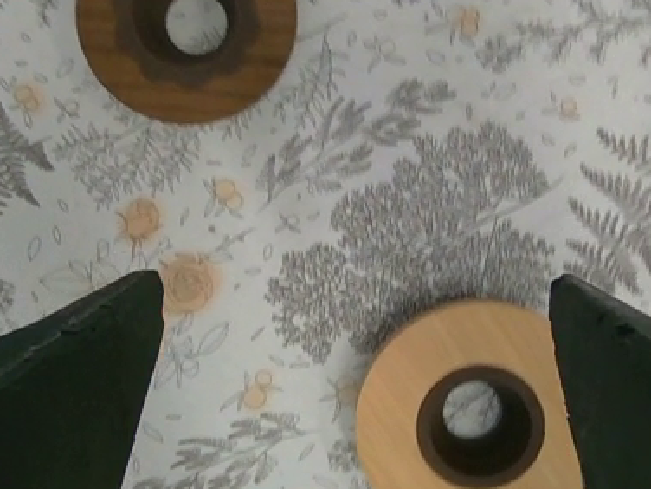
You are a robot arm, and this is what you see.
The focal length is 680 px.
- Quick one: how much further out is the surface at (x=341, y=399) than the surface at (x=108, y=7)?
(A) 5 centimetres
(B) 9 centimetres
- A
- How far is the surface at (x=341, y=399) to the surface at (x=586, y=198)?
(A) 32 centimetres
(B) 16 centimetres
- B
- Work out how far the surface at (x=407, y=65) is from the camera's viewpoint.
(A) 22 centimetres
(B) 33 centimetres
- B
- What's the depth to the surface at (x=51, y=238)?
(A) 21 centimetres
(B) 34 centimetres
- B
